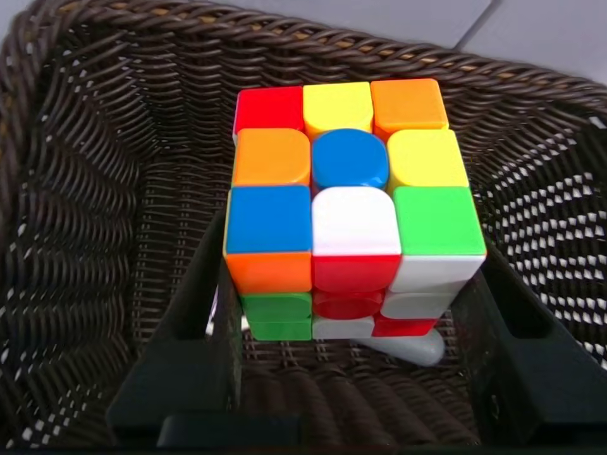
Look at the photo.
Comparing how far pixel x=398, y=105 and pixel x=415, y=431 are from the camera, the nearer is pixel x=398, y=105.
Comparing how far pixel x=222, y=172 and pixel x=35, y=195 are from the camera, the nearer is pixel x=35, y=195.
Comparing how far pixel x=12, y=110 and pixel x=503, y=150 are from the camera, the nearer is pixel x=12, y=110.
The distance between the lens and pixel x=114, y=278 is 22 centimetres.
The vector from pixel x=503, y=150 to pixel x=222, y=172 has a length of 18 centimetres.
Measured in 3D, the distance from pixel x=415, y=431 to pixel x=35, y=195 is 19 centimetres.
